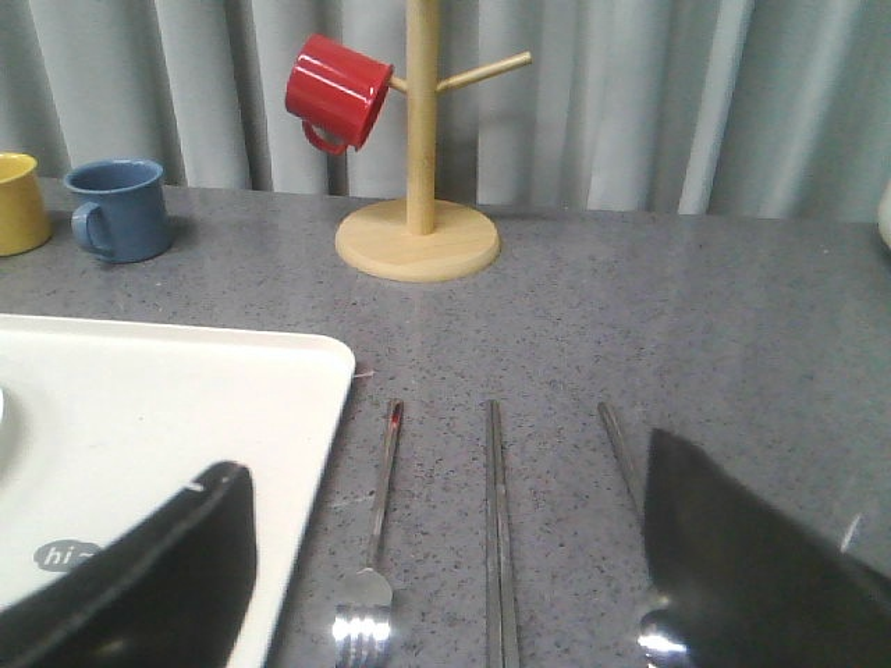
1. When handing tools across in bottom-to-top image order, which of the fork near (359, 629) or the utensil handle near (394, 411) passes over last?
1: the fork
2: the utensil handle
2: the utensil handle
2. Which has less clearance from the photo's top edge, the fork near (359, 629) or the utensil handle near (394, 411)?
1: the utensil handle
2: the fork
1: the utensil handle
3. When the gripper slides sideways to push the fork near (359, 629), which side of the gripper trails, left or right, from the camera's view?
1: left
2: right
2: right
